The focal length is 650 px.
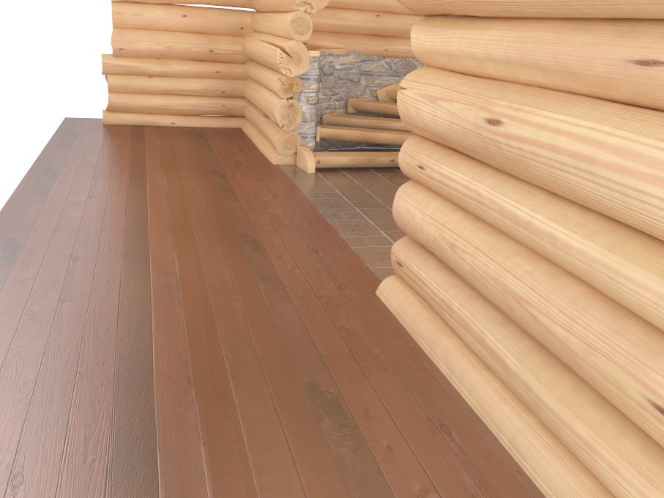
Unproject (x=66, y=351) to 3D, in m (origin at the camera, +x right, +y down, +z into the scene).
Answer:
(-1.51, 0.59, 3.71)

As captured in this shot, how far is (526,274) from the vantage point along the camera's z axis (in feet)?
10.0

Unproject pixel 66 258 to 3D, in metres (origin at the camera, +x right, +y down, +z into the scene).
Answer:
(-2.06, 0.08, 5.08)

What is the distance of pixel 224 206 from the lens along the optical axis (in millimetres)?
6750

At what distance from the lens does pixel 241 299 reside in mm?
4547

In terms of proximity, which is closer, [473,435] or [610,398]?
[610,398]

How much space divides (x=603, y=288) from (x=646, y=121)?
0.65 meters

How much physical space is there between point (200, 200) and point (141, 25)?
5219 millimetres

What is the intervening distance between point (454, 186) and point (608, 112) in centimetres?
124

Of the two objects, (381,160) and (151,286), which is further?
(381,160)

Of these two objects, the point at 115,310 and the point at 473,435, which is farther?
the point at 115,310

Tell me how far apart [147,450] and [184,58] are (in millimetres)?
9312

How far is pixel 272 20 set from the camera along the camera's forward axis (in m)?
9.38

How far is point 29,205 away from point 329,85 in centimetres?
489

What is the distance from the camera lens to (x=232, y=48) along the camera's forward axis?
437 inches

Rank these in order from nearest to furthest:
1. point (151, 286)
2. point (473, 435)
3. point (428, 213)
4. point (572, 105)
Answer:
point (572, 105), point (473, 435), point (428, 213), point (151, 286)

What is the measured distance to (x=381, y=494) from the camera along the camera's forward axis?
2.73 m

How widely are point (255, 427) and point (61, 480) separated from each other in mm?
875

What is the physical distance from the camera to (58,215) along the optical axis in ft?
20.0

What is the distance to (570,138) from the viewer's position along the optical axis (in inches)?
105

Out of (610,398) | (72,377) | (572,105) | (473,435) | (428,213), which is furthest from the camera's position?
(428,213)

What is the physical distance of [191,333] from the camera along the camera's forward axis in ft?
13.2

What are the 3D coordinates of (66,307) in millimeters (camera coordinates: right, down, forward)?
(-1733, 385, 4253)
